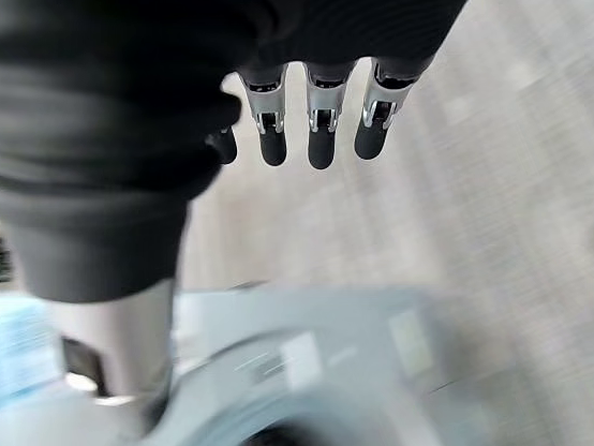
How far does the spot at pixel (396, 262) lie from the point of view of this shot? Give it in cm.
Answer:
72.2 centimetres or so.
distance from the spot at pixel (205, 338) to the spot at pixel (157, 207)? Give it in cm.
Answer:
I get 25.7 centimetres.
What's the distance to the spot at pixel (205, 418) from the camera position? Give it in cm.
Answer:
26.3 centimetres or so.
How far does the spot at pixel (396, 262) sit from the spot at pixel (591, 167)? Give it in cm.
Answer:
About 35.0 centimetres, straight-line.
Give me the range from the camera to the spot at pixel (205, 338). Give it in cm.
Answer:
The spot at pixel (205, 338) sits about 28.7 centimetres away.
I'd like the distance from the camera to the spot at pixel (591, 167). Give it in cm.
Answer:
The camera is 51.7 centimetres from the spot at pixel (591, 167).
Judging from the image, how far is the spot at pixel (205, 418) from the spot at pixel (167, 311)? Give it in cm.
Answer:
Straight line: 23.3 centimetres.
